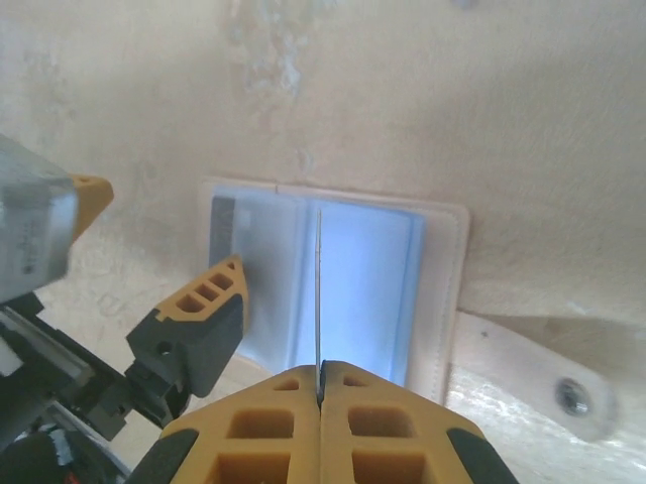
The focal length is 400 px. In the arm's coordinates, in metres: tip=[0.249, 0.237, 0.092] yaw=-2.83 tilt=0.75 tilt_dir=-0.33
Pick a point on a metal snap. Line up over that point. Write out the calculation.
Metal snap: at (572, 396)
Going straight down, the gripper lands at: (449, 315)
Gap right in the image ≈ 0.042 m
Gap up in the image ≈ -0.022 m
Image right, in the arm's axes = (cos(yaw), sin(yaw)) = (cos(-2.83), sin(-2.83)) = (-0.952, -0.307)
Image up, in the arm's axes = (-sin(yaw), cos(yaw)) = (0.307, -0.952)
Move = gap right × image right + gap up × image up = 0.042 × (-0.952, -0.307) + (-0.022) × (0.307, -0.952) = (-0.047, 0.008) m
Target = tip + move = (0.249, 0.237) + (-0.047, 0.008) = (0.202, 0.245) m
Length of the move = √((-0.047)² + 0.008²) = 0.048 m
Lined up before moving (within 0.02 m)? 0.048 ≥ 0.02, so no
